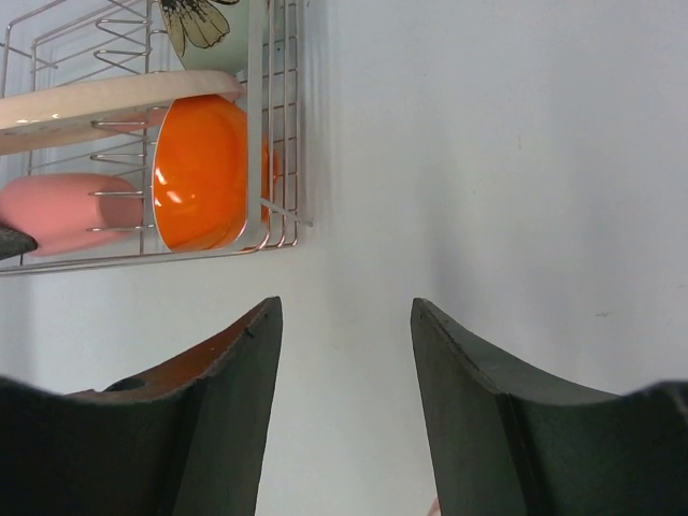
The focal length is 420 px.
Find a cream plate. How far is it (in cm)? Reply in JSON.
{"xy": [54, 117], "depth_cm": 19.3}
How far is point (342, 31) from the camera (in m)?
0.34
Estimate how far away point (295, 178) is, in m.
0.35
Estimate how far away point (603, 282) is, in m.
0.26
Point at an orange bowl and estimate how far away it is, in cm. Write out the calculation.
Location: (201, 149)
Endpoints: (200, 96), (200, 249)
Apparent span = 249 - 96 = 153 px
Real span ≈ 8.8 cm
Distance from the camera = focal length · real span / apparent span = 420 · 8.8 / 153 = 24.2 cm
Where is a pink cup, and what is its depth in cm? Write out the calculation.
Location: (62, 210)
Endpoints: (68, 173), (74, 251)
Apparent span = √((74 - 68)² + (251 - 173)²) = 78 px
Real span ≈ 6.9 cm
Distance from the camera = focal length · real span / apparent span = 420 · 6.9 / 78 = 37.2 cm
